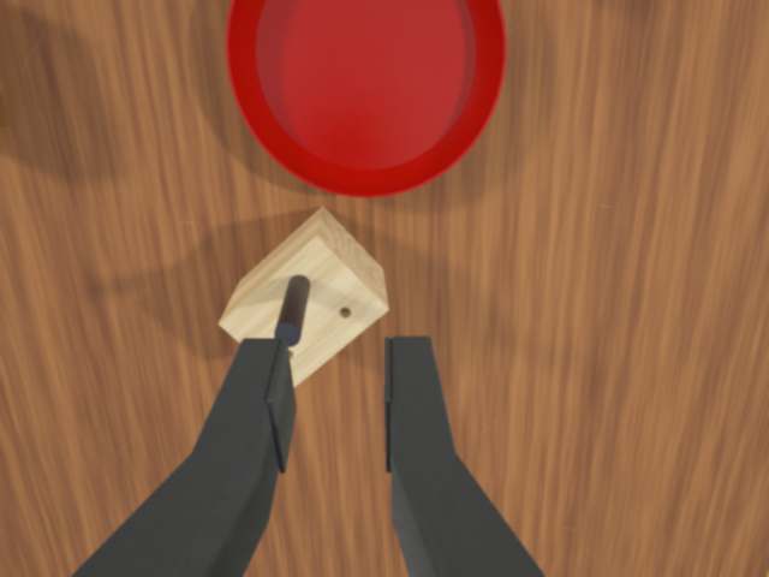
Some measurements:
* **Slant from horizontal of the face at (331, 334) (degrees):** 0
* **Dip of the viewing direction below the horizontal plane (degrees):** 68
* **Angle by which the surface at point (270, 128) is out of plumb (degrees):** 36
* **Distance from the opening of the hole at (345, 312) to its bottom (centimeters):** 0.7
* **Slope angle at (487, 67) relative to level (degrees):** 55
